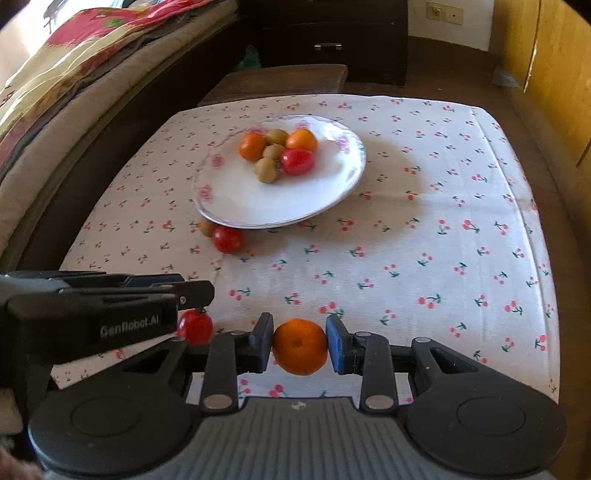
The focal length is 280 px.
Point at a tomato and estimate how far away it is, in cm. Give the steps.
Position in the image: (228, 239)
Edge pixels: (212, 237), (243, 243)
Span in pixels = √((243 − 212)² + (243 − 237)²) = 32 px
Real span ≈ 2.9 cm
Distance = focal length × real span / span in pixels = 280 × 2.9 / 32 = 25.4 cm
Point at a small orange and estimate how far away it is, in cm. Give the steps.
Position in the image: (302, 139)
Edge pixels: (287, 137), (317, 140)
Span in pixels = √((317 − 287)² + (140 − 137)²) = 30 px
Real span ≈ 3.3 cm
Distance = focal length × real span / span in pixels = 280 × 3.3 / 30 = 30.8 cm
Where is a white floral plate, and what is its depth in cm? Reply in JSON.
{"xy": [228, 194], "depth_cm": 29.1}
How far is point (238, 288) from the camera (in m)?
0.238
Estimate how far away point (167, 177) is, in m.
0.341
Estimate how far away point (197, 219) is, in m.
0.289
